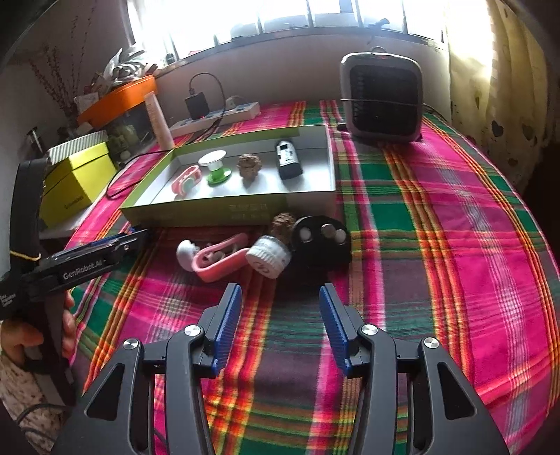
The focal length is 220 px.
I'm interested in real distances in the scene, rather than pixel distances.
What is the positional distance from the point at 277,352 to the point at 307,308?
35mm

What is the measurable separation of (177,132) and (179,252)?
0.461 meters

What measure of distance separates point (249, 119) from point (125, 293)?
1.394 feet

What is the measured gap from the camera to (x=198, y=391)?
0.163 feet

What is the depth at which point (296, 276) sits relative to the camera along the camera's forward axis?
154 millimetres

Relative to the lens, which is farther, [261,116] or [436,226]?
[261,116]

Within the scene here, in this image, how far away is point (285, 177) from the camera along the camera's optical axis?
233mm

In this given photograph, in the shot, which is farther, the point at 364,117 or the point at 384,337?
the point at 364,117

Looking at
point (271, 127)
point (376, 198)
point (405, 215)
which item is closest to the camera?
point (405, 215)

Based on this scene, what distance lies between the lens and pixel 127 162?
1.529 ft

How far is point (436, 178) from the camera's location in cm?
19.8

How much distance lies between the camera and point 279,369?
111 millimetres

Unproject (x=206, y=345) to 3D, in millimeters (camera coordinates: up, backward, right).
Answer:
(-43, -72, -28)

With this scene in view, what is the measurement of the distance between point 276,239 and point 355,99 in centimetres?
23.1

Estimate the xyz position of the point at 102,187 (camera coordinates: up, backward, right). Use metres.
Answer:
(0.117, -0.387, -0.431)

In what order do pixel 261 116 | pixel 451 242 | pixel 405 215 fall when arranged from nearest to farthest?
pixel 451 242
pixel 405 215
pixel 261 116

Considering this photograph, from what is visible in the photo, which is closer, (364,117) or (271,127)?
(364,117)

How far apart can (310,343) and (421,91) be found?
31.8 centimetres

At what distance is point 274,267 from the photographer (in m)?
0.140

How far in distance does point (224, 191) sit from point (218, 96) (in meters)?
0.488

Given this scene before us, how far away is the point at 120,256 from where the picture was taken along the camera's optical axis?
14.9 centimetres

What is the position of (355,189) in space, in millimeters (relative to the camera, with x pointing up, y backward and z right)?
(46, -207, 78)

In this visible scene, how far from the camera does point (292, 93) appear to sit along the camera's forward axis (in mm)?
515
